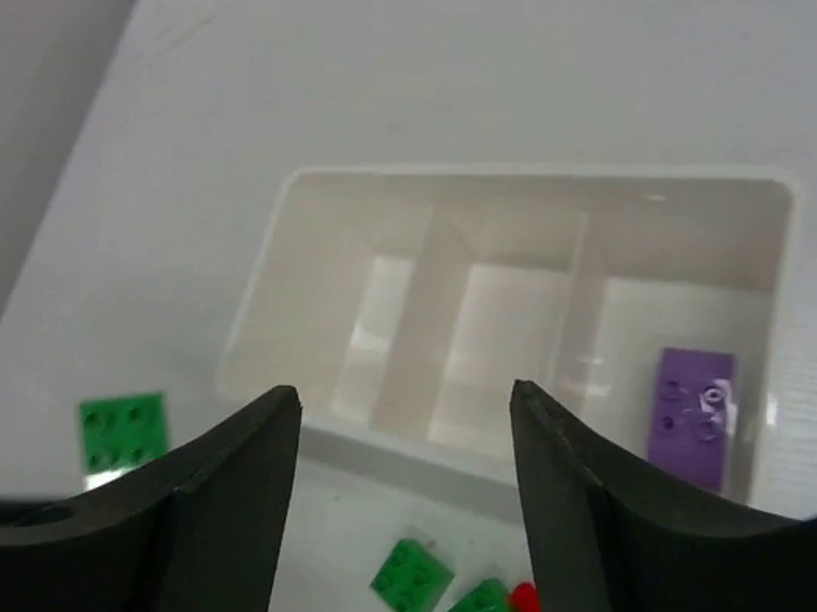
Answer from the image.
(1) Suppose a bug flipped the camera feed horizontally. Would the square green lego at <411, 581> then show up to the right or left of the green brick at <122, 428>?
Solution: Left.
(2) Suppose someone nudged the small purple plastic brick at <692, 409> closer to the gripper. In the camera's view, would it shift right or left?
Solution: Left.
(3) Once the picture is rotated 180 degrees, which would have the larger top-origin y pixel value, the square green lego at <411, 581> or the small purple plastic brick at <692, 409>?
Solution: The small purple plastic brick.
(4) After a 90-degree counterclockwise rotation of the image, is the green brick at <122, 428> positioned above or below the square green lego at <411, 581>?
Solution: Below.
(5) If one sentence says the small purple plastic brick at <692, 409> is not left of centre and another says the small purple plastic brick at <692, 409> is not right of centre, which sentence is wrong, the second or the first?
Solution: The second.
